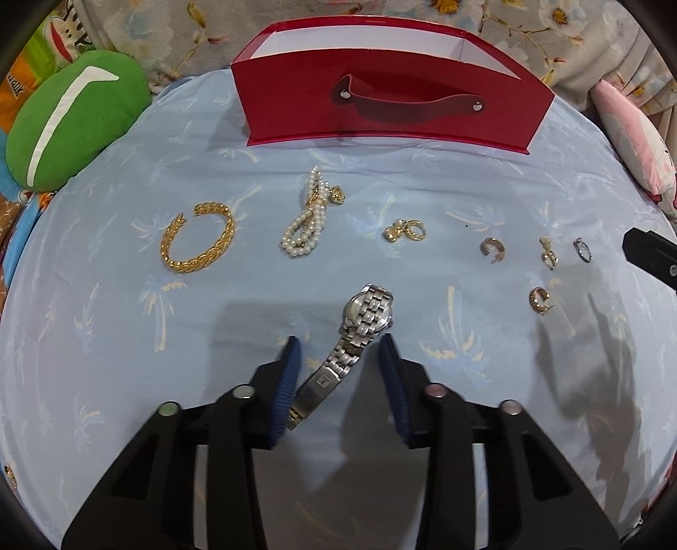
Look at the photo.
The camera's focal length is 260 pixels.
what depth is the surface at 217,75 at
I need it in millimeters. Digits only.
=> 332
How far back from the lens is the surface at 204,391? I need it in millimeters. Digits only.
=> 114
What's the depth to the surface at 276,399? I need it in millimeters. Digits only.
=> 76
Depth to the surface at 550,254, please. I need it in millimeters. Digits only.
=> 155
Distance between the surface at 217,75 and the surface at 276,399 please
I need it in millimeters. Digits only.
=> 518
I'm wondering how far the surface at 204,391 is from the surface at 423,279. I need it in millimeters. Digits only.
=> 138
